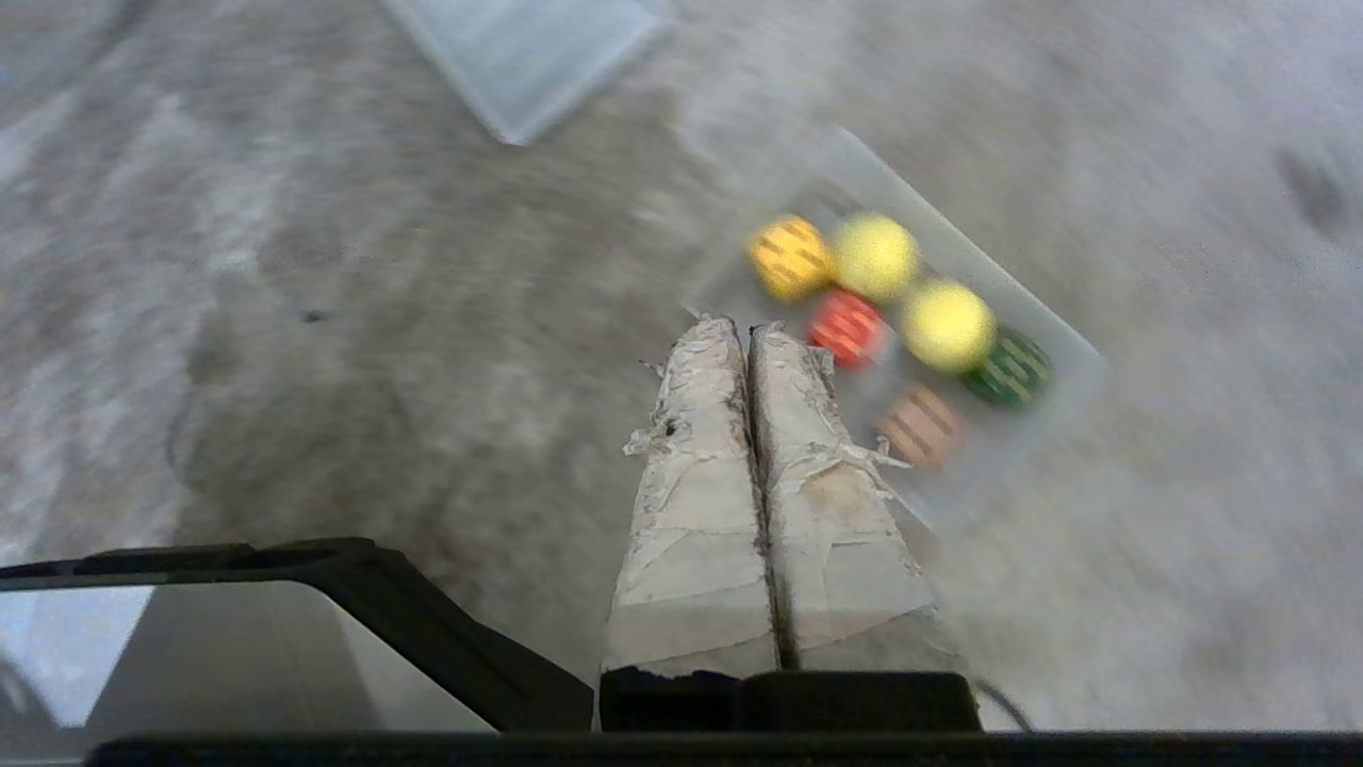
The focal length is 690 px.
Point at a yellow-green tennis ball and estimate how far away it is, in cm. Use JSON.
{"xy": [873, 243], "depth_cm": 51.2}
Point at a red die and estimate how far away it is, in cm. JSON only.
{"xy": [844, 326], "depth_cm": 51.5}
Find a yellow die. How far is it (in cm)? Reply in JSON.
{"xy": [792, 259], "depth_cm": 52.1}
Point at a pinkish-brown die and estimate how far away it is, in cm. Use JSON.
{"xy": [920, 427], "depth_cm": 51.2}
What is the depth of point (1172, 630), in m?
0.55
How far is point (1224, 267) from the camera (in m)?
0.55
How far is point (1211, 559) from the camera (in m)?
0.55
